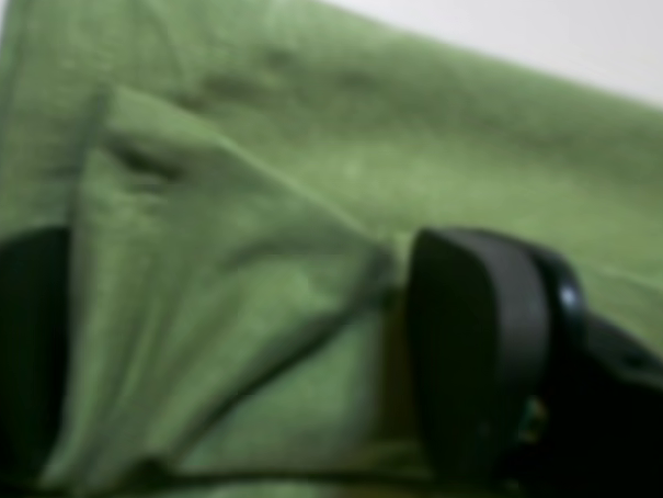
Of the surface at (25,139) and the surface at (586,240), nearest the camera position is the surface at (25,139).
The surface at (301,199) is at a depth of 111 millimetres.
Between the surface at (214,95) and the surface at (581,134), the one lying at greater depth is the surface at (581,134).
Between the surface at (586,240) and the surface at (581,134), the distance is 22 millimetres.
